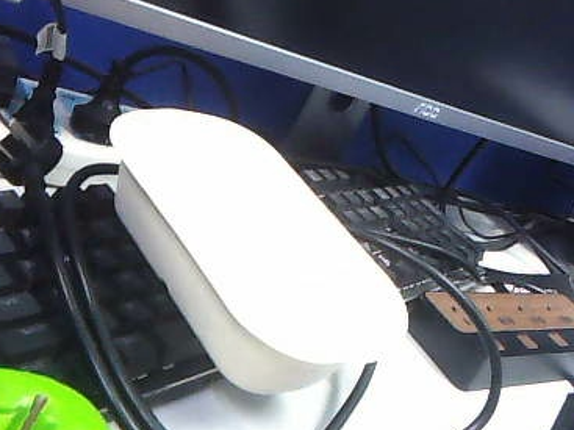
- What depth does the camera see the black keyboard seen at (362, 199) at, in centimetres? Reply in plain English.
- 57.3 cm.
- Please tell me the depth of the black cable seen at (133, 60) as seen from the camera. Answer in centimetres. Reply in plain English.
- Estimated at 50.4 cm.
